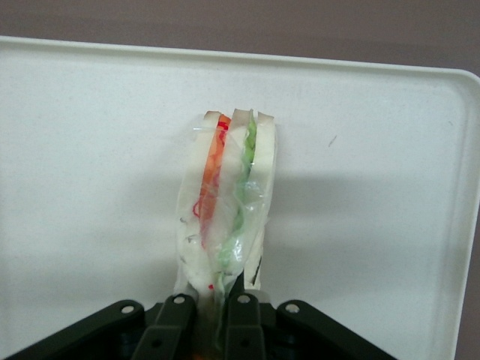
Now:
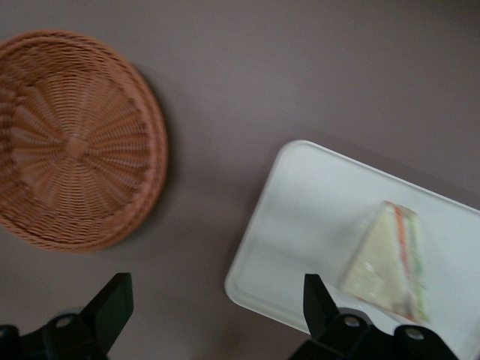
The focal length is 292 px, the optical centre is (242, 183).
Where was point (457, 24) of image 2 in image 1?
out of view
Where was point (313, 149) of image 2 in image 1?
[24, 58]
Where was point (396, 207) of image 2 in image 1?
[222, 115]
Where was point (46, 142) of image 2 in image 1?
out of view
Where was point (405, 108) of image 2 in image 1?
out of view
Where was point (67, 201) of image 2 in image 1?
out of view
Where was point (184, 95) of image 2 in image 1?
out of view
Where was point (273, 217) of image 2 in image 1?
[13, 217]
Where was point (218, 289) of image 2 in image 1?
out of view
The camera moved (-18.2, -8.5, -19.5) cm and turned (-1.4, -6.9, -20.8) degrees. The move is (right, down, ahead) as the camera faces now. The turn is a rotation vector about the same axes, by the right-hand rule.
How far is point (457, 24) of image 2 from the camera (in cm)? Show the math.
In image 1: out of view, so can't triangulate
Depth by eye ≈ 36.6 cm
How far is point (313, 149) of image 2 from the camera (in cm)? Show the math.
In image 1: (24, 58)
Lens distortion: small
With the camera's turn undone = (24, 58) rotated by (1.4, 6.9, 20.8) degrees = (126, -1)
Shift in x = 126 - 313 = -187 px
Pixels from centre = 126 - 242 = -116 px
Depth = (focal length · move right - pixels from centre · move ahead) / shift = (292 · (-18.2) - (-116) · (-19.5)) / (-187) = (-5314.4 - 2262) / (-187) = -7576.4 / (-187) = 40.5 cm
